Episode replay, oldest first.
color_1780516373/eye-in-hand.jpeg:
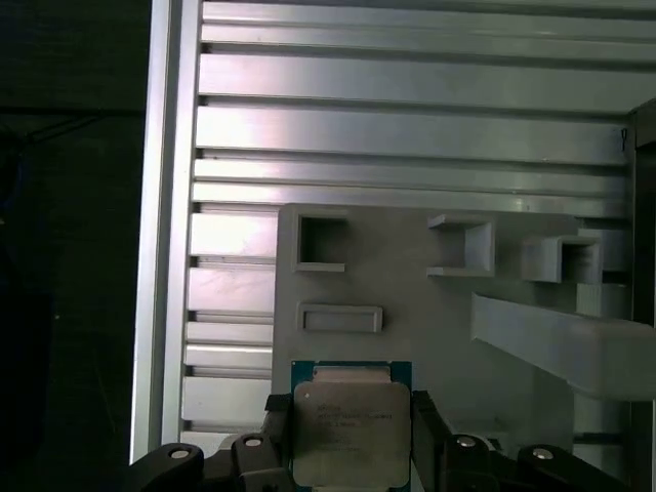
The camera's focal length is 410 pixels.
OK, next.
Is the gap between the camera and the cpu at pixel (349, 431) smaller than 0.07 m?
nope

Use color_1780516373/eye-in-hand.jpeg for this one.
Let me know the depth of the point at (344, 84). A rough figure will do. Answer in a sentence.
The point at (344, 84) appears at a camera distance of 0.30 m.

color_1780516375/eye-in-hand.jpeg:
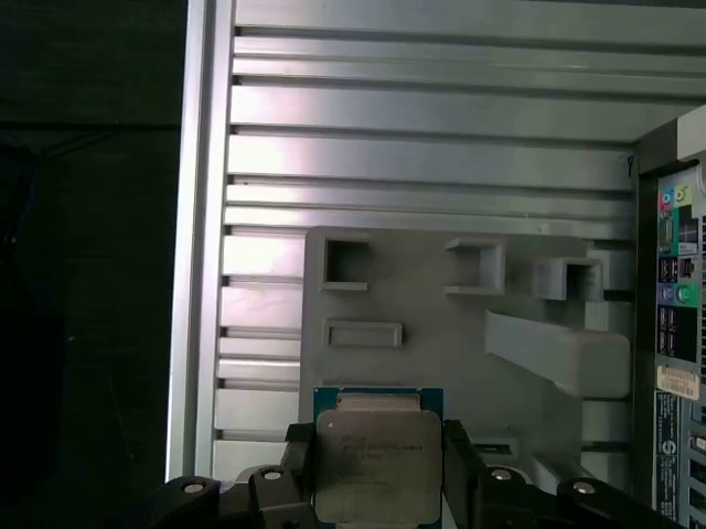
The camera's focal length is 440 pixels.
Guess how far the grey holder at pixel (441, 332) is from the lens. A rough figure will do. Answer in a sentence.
From where the picture was taken, the grey holder at pixel (441, 332) is about 0.33 m away.

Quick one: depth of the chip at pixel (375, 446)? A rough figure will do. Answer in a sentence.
The chip at pixel (375, 446) is at a depth of 0.15 m.

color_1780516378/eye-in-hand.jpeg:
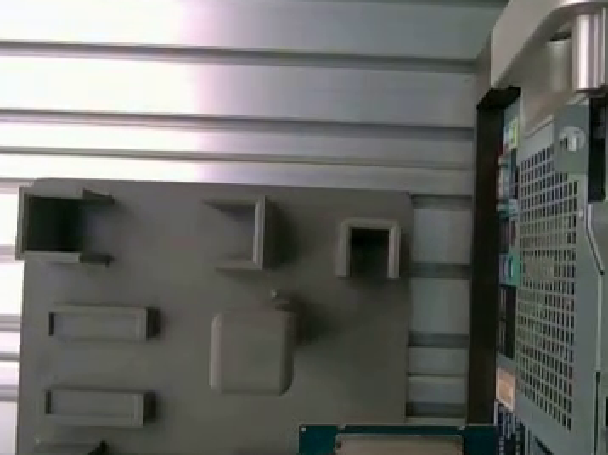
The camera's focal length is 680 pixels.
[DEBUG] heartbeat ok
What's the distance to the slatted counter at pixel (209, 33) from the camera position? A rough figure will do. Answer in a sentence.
The slatted counter at pixel (209, 33) is at a depth of 0.40 m.

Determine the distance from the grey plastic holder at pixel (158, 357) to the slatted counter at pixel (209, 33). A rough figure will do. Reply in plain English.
Straight-line distance, the grey plastic holder at pixel (158, 357) to the slatted counter at pixel (209, 33): 0.19 m.

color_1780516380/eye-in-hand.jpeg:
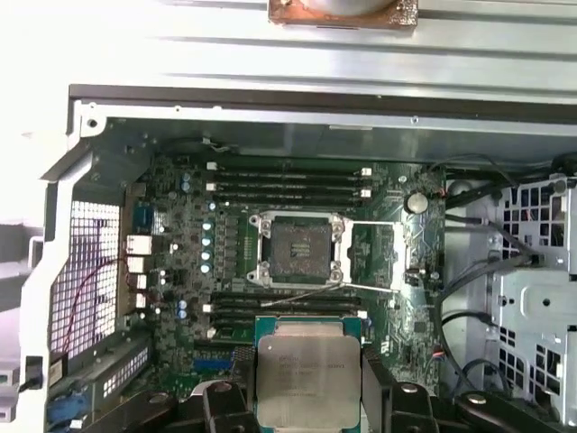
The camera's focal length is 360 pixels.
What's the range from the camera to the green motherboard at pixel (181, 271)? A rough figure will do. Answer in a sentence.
Looking through the camera, the green motherboard at pixel (181, 271) is about 0.35 m away.

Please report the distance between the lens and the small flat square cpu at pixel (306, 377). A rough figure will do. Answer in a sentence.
From where the picture was taken, the small flat square cpu at pixel (306, 377) is about 0.15 m away.

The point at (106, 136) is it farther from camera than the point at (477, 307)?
nope

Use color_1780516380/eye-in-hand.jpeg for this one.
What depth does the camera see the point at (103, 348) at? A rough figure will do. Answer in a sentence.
The camera sees the point at (103, 348) at a depth of 0.29 m.

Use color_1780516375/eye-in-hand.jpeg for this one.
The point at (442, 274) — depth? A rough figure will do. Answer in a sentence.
Relative to the camera, the point at (442, 274) sits at a depth of 0.34 m.

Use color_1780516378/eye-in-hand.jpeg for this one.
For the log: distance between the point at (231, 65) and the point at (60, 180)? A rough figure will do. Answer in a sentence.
The direct distance between the point at (231, 65) and the point at (60, 180) works out to 0.12 m.

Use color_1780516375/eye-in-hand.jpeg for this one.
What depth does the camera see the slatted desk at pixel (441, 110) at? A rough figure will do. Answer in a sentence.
From where the picture was taken, the slatted desk at pixel (441, 110) is about 0.35 m away.

